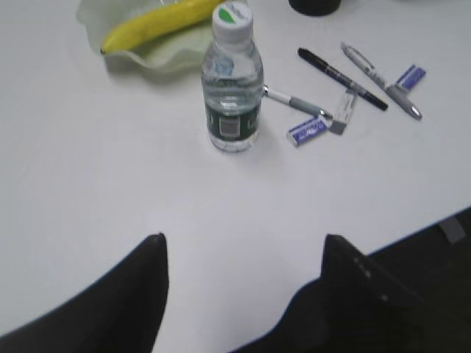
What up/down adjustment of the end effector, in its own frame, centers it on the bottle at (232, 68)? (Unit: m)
Up 0.041m.
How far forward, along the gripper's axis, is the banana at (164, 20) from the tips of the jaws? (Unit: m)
0.407m.
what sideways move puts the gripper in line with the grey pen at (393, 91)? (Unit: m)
Right 0.187m.
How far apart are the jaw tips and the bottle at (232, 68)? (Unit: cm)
21.8cm.
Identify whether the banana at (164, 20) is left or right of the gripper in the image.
Left.
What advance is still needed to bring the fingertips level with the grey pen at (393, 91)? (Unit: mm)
349mm.
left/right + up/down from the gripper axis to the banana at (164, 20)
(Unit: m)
Left 0.098m and up 0.079m.
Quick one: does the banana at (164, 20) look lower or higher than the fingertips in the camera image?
Higher.
